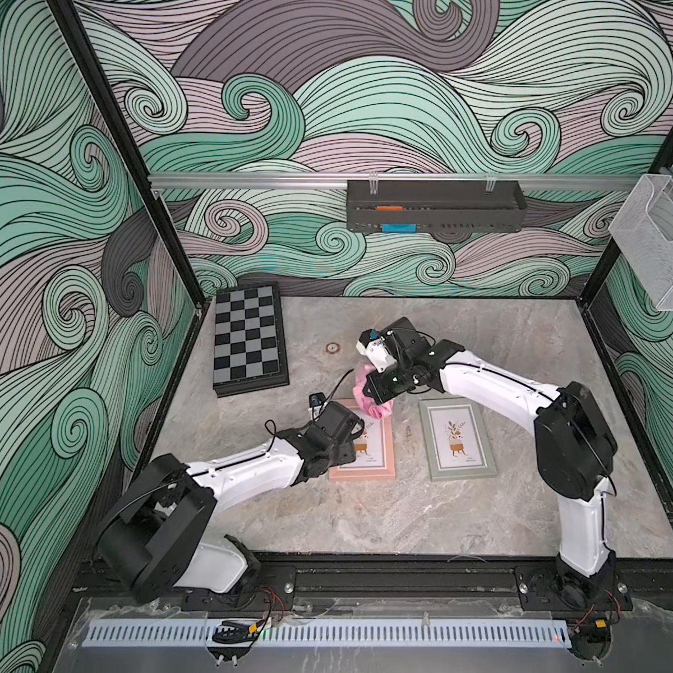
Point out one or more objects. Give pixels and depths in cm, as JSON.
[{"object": "black white chessboard", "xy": [249, 349], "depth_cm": 106.7}, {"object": "white slotted cable duct", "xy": [188, 632], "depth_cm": 71.1}]
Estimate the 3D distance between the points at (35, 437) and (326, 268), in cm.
74.1
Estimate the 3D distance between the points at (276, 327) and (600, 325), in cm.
95.5
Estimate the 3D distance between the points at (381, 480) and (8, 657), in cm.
65.5
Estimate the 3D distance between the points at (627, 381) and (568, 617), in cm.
62.1
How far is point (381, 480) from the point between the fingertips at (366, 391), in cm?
19.4
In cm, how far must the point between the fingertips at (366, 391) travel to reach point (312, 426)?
21.9
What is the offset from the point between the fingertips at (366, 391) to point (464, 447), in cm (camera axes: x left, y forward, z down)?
-22.1, 1.7, 12.9
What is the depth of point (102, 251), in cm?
84.0
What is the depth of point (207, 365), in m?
1.08
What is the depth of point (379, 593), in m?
0.76
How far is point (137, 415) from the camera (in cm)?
96.9
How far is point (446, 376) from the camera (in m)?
0.64
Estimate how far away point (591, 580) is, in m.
0.63
